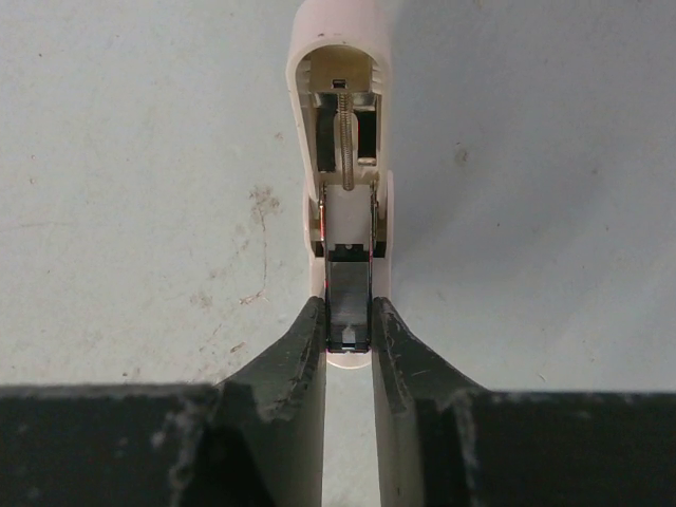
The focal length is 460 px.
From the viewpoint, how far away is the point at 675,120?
153 millimetres

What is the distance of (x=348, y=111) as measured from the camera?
4.37 inches

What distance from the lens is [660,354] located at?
157mm

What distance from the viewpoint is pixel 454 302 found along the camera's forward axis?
0.16 meters

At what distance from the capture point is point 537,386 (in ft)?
0.52

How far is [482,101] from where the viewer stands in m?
0.16

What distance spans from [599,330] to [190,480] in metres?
0.16

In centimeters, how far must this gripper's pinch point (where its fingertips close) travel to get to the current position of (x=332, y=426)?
4.7

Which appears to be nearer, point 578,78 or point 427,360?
point 427,360

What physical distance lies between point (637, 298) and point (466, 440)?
0.513 feet

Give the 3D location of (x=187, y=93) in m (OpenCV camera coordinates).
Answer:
(-0.052, -0.056, 0.160)

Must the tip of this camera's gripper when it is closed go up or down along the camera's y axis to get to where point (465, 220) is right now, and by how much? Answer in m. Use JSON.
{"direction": "up", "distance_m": 0.030}

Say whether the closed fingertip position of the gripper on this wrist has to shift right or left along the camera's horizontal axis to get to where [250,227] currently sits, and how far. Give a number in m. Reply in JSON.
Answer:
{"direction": "left", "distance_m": 0.034}

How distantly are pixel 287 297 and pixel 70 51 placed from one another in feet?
0.38

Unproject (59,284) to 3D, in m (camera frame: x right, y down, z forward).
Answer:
(-0.100, 0.011, 0.165)

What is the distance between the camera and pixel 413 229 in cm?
15.9

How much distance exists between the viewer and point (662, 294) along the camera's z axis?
15.6cm

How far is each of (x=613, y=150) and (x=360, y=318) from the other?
0.348 ft

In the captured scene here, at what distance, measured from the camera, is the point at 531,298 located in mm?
158

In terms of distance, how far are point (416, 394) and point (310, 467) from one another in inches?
0.85

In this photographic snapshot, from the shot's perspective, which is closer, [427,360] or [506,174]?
[427,360]

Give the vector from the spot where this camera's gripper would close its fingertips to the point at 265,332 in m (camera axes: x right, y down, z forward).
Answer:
(-0.029, 0.010, 0.014)

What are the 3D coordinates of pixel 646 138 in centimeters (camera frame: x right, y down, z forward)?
(10.8, -4.0, 15.4)

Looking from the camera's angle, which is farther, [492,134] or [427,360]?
[492,134]

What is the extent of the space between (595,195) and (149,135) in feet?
0.52
